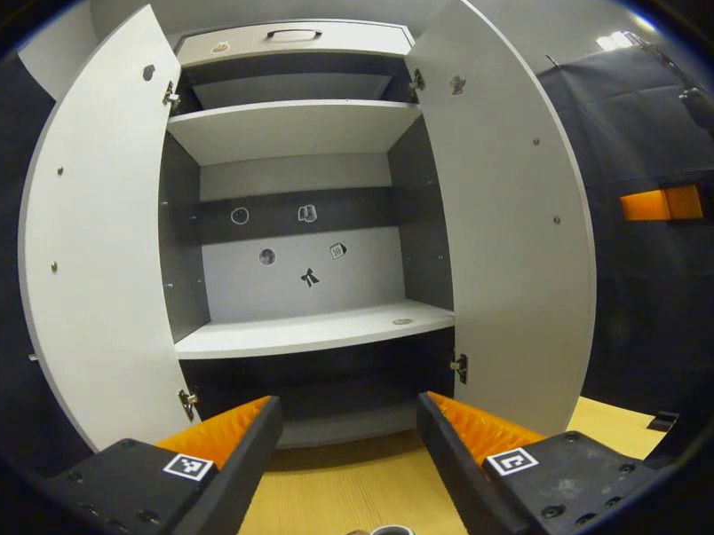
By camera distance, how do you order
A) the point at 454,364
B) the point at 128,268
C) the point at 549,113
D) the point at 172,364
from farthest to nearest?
the point at 454,364, the point at 172,364, the point at 128,268, the point at 549,113

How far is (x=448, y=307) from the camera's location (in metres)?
0.524

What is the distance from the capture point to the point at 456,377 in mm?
466

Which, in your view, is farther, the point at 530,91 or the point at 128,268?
the point at 128,268

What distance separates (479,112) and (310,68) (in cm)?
41.3

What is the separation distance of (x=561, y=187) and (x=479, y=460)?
0.290m

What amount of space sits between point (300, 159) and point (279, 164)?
2.30 inches

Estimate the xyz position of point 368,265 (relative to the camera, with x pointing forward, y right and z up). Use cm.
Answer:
(72.9, 3.1, 0.5)

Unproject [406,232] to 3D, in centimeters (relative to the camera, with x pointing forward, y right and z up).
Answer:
(69.6, 12.4, 10.0)

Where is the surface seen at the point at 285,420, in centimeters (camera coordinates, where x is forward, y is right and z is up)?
(48.6, -14.1, -35.2)

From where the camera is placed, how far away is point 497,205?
0.335m

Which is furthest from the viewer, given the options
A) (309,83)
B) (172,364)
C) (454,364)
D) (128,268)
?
(309,83)

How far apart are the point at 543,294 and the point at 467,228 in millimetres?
174

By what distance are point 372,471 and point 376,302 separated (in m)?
0.478

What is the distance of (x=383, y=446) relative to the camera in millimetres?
527

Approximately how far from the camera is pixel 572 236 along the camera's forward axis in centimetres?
22.9

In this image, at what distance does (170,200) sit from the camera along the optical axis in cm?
44.0

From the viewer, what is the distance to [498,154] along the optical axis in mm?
311

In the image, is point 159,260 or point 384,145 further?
point 384,145

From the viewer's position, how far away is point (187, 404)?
1.150 ft

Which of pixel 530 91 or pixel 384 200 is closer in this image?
pixel 530 91

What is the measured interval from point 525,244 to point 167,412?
53.6 cm

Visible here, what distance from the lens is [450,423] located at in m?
0.106
